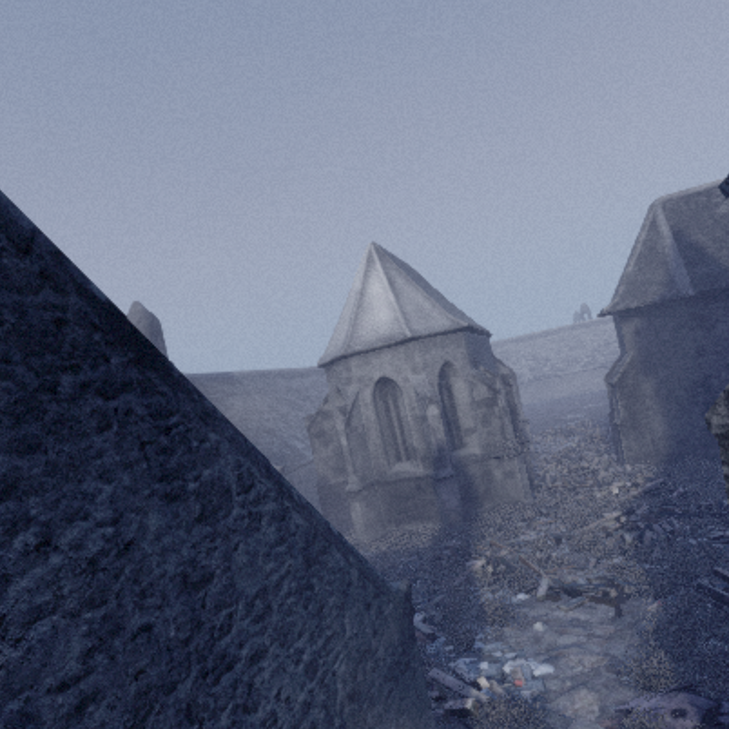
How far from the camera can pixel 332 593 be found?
5741mm

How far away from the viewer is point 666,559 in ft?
46.7

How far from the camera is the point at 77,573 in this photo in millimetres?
3136

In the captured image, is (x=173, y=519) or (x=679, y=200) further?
(x=679, y=200)

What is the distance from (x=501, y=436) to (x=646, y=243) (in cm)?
1163

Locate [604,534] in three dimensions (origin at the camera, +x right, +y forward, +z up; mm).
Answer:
(7242, 17624, -5200)

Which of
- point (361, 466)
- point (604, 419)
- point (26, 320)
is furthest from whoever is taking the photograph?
point (604, 419)

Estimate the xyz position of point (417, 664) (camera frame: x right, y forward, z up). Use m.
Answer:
(0.69, 7.41, -3.95)

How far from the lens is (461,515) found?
21214mm

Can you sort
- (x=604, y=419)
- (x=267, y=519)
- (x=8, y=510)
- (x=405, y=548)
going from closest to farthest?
(x=8, y=510) → (x=267, y=519) → (x=405, y=548) → (x=604, y=419)

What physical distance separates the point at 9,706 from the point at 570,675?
415 inches

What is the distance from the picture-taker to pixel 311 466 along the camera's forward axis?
105ft

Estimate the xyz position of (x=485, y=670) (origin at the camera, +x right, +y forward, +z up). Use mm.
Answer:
(2375, 11283, -6097)

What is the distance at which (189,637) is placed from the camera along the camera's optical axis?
380 centimetres

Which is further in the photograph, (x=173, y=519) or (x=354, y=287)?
(x=354, y=287)

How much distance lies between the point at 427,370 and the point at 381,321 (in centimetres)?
274

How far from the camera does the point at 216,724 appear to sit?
3.84 meters

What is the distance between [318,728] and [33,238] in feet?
15.0

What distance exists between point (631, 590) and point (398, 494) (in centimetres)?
1043

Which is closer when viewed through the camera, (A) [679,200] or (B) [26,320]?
(B) [26,320]

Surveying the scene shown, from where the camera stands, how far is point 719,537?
52.0 ft

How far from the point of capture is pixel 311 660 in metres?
5.10

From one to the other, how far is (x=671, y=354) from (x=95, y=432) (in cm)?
2625
